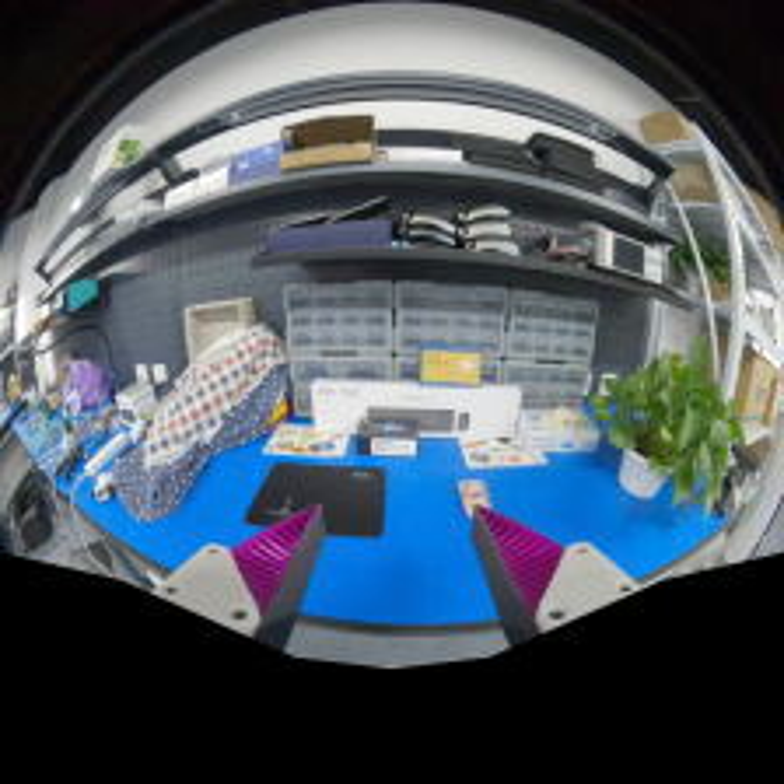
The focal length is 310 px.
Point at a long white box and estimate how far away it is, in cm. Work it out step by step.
Location: (442, 411)
Edge pixels: (312, 405), (515, 413)
Size in the image = √((515 - 312)² + (413 - 405)²) = 203 px
Actual size ≈ 53.4 cm
Depth = focal length × actual size / size in the image = 310 × 53.4 / 203 = 81.5 cm
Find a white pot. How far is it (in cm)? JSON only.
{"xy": [635, 474], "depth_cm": 50.9}
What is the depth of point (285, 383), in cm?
83.6
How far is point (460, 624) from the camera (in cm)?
32.2
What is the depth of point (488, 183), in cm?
63.9
